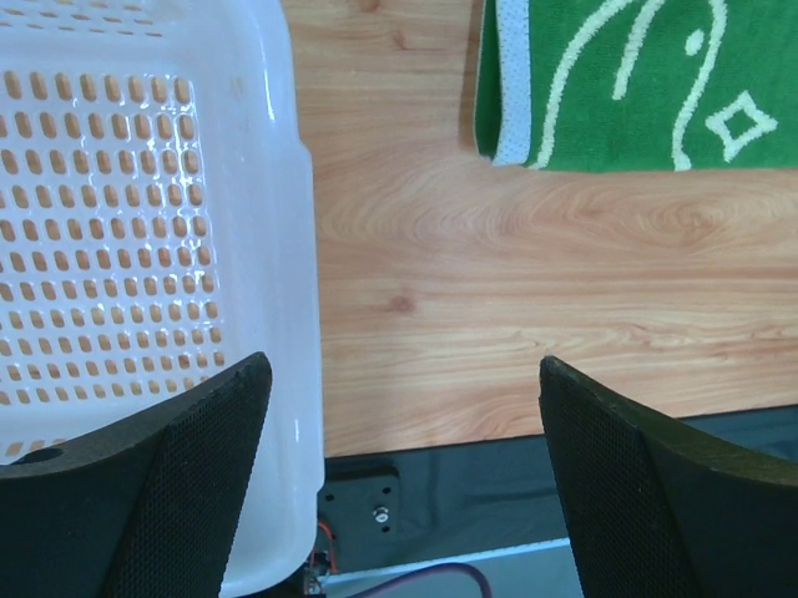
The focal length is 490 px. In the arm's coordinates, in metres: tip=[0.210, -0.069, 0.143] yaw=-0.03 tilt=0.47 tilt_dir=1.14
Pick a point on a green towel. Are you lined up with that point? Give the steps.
Green towel: at (596, 86)
Spot straight below the gripper: (357, 238)
Gap right in the image ≈ 0.123 m
Gap up in the image ≈ 0.080 m
Image right, in the arm's axes = (cos(yaw), sin(yaw)) = (cos(-0.03), sin(-0.03)) = (1.000, -0.030)
Image up, in the arm's axes = (-sin(yaw), cos(yaw)) = (0.030, 1.000)
Move = gap right × image right + gap up × image up = 0.123 × (1.000, -0.030) + 0.080 × (0.030, 1.000) = (0.125, 0.076) m
Goal = tip + move = (0.210, -0.069) + (0.125, 0.076) = (0.335, 0.007) m
Length of the move = √(0.125² + 0.076²) = 0.146 m
Lined up (within 0.02 m)? 0.146 ≥ 0.02, so no
